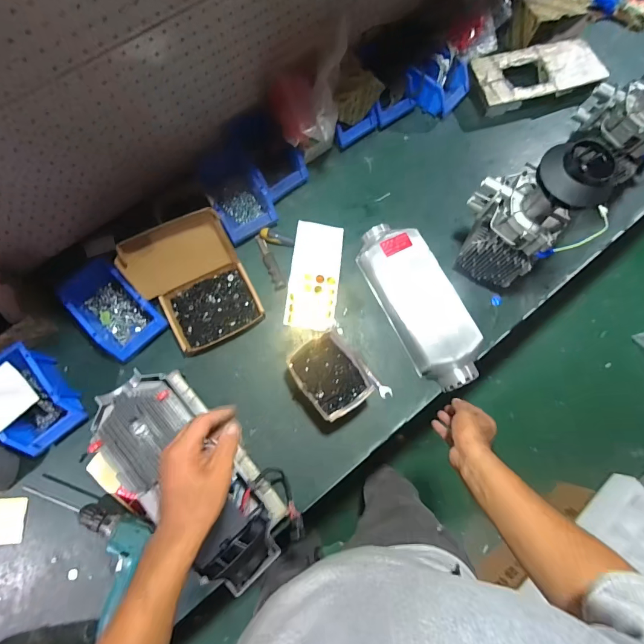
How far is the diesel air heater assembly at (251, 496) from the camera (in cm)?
60.0
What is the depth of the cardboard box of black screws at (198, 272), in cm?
69.6
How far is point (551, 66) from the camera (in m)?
0.88
